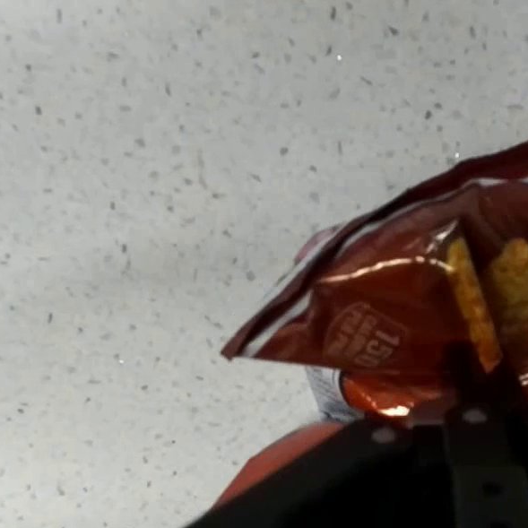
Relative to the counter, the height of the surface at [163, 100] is 0 inches.
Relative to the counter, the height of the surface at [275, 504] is 4 inches.
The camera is 8 inches above the counter.
